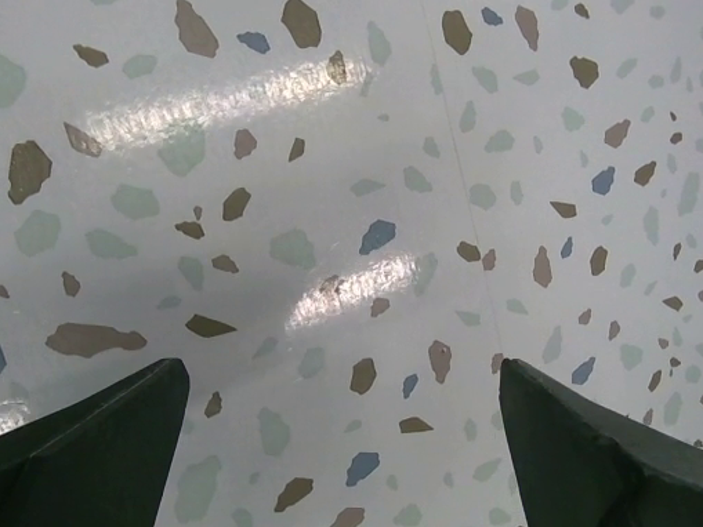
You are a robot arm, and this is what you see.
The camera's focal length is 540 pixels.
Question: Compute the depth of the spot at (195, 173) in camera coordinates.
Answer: 198 millimetres.

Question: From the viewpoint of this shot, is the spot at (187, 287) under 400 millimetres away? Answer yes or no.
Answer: yes

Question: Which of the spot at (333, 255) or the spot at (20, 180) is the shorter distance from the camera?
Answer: The spot at (20, 180), I think.

